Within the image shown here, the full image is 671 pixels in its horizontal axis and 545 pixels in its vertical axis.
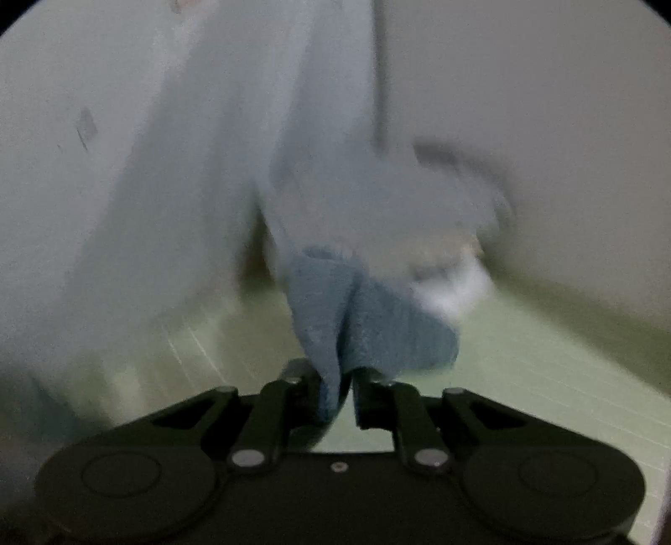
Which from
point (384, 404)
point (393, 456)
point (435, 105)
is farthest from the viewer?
point (435, 105)

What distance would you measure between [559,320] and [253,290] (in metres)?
0.33

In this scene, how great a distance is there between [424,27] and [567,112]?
0.26 meters

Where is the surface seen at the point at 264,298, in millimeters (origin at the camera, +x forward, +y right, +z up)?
(322, -82, -12)

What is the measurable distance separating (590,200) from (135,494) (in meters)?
0.49

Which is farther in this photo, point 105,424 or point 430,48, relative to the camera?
point 430,48

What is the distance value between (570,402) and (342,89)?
1.337ft

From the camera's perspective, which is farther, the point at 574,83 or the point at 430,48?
the point at 430,48

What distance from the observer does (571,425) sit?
0.18m

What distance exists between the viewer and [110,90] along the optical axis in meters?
0.20

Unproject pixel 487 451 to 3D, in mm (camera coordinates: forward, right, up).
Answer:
(53, 30, -34)

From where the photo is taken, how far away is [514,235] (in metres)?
0.36

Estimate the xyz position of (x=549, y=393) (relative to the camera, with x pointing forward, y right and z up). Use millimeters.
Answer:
(206, 171, -88)

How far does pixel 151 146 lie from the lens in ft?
0.94

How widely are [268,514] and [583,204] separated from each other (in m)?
0.47

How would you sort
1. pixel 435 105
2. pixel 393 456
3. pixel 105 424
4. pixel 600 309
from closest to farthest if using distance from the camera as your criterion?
pixel 393 456
pixel 105 424
pixel 600 309
pixel 435 105

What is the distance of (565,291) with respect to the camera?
284 millimetres

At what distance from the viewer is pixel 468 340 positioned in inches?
10.13

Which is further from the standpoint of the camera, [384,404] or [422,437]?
[384,404]

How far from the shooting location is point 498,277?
1.022ft

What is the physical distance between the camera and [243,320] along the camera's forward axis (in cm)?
30.1

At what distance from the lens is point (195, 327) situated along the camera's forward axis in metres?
0.30

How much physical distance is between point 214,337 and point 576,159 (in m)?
0.50
